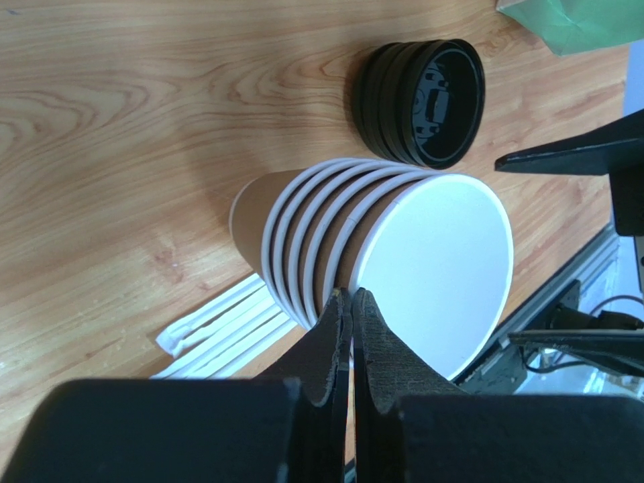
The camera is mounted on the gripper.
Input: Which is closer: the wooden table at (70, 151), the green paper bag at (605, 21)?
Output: The wooden table
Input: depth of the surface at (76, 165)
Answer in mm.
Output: 239 millimeters
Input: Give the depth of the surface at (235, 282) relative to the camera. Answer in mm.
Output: 314 millimeters
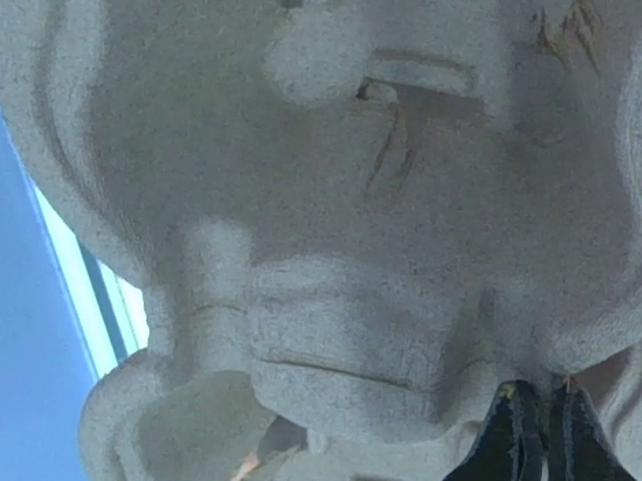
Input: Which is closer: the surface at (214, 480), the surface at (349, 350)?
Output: The surface at (349, 350)
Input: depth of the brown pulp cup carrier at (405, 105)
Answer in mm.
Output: 156 millimeters
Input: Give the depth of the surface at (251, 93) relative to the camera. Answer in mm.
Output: 157 millimeters
